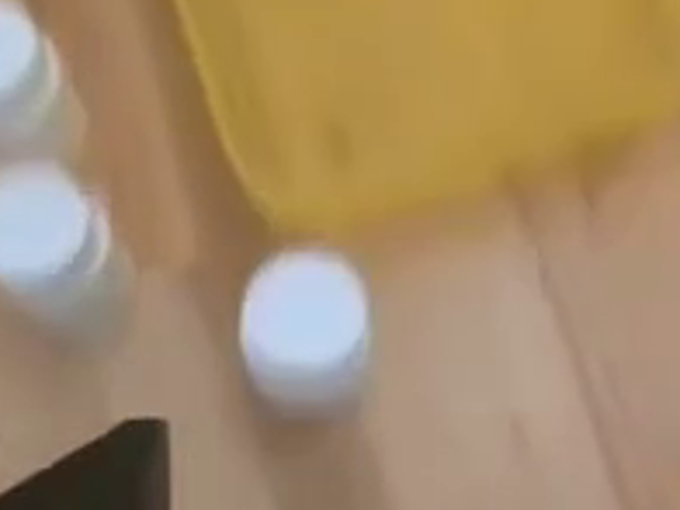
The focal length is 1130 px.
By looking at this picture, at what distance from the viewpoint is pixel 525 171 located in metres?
0.408

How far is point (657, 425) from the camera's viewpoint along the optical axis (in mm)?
382

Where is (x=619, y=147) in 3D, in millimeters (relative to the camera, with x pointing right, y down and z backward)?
(102, -39, -411)

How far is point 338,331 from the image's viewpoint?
316 mm

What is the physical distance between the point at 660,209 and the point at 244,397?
16.2 centimetres

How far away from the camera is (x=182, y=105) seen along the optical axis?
0.414 metres

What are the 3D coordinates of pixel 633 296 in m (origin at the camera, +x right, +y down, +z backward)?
(0.103, 0.015, -0.395)

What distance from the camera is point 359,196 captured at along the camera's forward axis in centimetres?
40.4

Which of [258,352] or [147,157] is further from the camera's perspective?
[147,157]

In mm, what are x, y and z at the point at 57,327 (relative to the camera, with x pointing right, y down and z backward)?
(-94, 24, -375)

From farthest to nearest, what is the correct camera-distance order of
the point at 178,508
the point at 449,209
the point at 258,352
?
the point at 449,209 > the point at 178,508 > the point at 258,352

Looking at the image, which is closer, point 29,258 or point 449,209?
point 29,258

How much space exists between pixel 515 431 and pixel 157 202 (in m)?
0.149

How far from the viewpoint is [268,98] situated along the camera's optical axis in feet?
1.359

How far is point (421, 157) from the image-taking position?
0.409m

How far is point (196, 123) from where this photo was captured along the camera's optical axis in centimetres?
41.2

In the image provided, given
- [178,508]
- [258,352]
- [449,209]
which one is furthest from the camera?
[449,209]

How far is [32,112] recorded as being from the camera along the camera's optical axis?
359 millimetres

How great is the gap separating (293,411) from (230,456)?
0.026m

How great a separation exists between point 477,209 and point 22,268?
0.163 m

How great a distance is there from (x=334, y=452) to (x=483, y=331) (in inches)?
2.61

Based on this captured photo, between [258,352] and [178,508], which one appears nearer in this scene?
[258,352]

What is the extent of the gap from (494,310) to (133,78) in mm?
157
